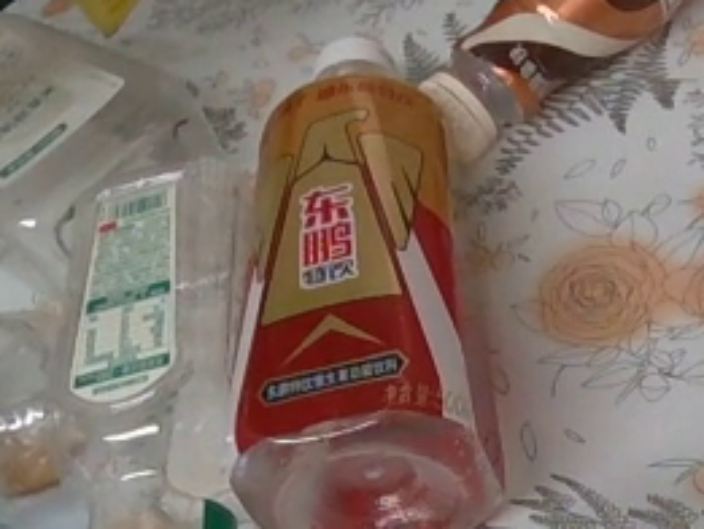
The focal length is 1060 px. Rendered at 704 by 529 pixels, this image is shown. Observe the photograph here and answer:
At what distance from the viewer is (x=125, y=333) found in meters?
0.305

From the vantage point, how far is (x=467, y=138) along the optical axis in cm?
37.1

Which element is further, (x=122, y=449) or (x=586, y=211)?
(x=586, y=211)

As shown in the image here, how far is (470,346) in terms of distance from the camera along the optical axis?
10.98 inches

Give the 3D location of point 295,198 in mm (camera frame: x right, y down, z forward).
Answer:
(-15, -18, 310)

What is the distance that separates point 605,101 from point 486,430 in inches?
6.57

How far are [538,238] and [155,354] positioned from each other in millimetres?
135

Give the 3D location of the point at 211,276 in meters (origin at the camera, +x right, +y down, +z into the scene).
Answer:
(-0.040, 0.004, 0.313)

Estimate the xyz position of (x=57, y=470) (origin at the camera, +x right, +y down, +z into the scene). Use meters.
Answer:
(-0.085, 0.060, 0.314)

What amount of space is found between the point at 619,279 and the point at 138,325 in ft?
0.485

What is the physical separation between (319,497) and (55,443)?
84 millimetres

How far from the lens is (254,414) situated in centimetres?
26.2

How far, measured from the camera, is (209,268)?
1.033 ft

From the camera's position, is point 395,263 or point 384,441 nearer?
point 384,441

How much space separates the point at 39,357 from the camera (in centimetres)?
32.6

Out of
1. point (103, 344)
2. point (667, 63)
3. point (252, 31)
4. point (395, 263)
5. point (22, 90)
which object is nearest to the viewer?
point (395, 263)

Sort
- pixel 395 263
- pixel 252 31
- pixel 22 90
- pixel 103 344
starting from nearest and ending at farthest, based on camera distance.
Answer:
pixel 395 263
pixel 103 344
pixel 22 90
pixel 252 31

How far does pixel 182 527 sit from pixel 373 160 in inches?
4.56

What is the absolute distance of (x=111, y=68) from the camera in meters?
0.412

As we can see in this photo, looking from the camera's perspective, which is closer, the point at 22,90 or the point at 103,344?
the point at 103,344

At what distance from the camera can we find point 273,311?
0.282 metres

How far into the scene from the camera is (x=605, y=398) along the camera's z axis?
0.305 m

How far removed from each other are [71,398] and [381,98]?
12.8cm
